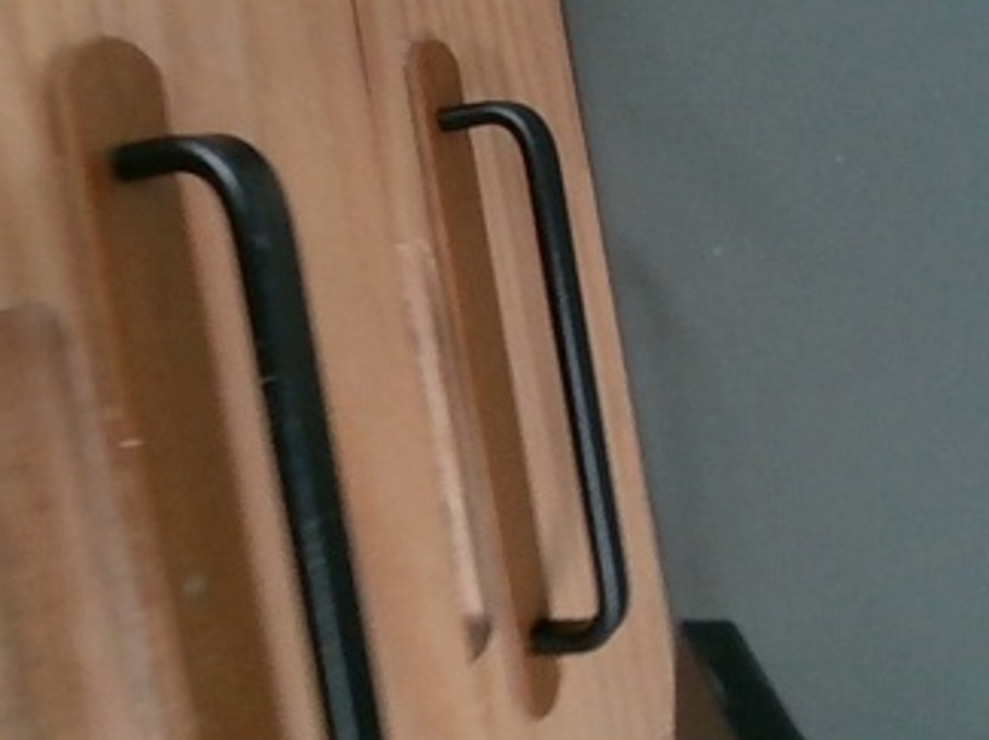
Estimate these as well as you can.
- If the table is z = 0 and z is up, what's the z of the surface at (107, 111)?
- It's 0.271 m up.
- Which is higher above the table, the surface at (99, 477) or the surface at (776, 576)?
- It's the surface at (99, 477).
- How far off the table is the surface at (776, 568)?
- It's 0.000 m up.
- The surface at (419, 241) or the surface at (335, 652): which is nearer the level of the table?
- The surface at (419, 241) is lower.
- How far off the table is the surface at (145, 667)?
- It's 0.292 m up.
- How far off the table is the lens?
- The camera is at 0.449 m.
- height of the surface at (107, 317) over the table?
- Its height is 0.283 m.
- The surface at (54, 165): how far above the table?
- Its height is 0.288 m.
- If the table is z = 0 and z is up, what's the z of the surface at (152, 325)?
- It's 0.271 m up.
